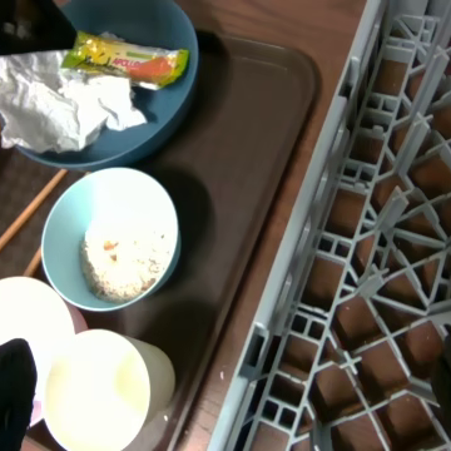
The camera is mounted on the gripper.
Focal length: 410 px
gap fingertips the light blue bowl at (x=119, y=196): 288 mm
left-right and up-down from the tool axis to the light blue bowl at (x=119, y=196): left 98 mm; down 56 mm
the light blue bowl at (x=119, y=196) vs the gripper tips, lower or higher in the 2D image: higher
